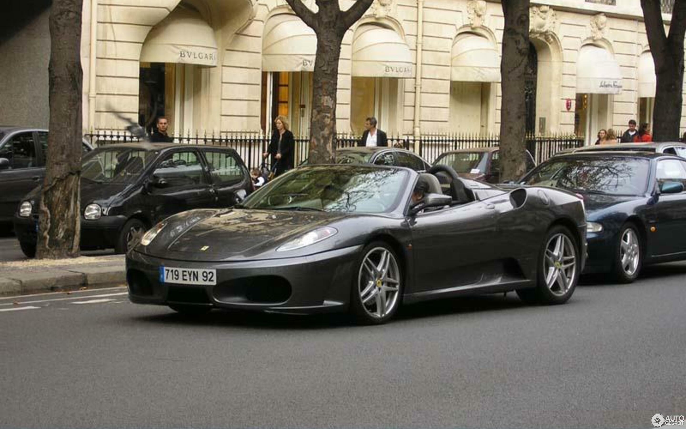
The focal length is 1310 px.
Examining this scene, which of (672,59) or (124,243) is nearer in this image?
(124,243)

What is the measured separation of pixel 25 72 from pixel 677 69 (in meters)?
13.8

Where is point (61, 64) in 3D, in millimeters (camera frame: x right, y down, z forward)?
(-3120, -1658, 14547)

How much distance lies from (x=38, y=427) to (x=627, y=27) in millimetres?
39446

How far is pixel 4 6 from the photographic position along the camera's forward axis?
27328mm

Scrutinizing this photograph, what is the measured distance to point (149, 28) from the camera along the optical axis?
27750mm

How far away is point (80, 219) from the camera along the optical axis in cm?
1548

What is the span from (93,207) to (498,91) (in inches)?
951

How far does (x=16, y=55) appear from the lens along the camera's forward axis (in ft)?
90.6

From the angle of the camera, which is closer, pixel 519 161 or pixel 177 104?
pixel 519 161

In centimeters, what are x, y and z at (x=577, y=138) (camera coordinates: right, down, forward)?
(715, -232, 3994)

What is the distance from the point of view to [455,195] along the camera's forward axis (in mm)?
11219

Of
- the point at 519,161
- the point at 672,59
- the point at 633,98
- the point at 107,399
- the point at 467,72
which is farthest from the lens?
the point at 633,98

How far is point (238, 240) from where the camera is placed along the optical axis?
9.68m

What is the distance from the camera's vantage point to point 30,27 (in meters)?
27.7

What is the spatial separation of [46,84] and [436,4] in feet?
41.4

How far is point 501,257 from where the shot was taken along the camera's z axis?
1134 centimetres

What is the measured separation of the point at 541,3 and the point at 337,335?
3122cm

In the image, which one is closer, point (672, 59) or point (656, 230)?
point (656, 230)

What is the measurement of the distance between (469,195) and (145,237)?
113 inches

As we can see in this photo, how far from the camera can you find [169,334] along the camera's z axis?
945cm

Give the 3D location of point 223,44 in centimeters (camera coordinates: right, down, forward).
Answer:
(-274, -390, 3020)

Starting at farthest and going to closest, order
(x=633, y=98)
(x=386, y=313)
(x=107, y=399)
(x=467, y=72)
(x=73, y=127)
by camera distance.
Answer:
(x=633, y=98)
(x=467, y=72)
(x=73, y=127)
(x=386, y=313)
(x=107, y=399)
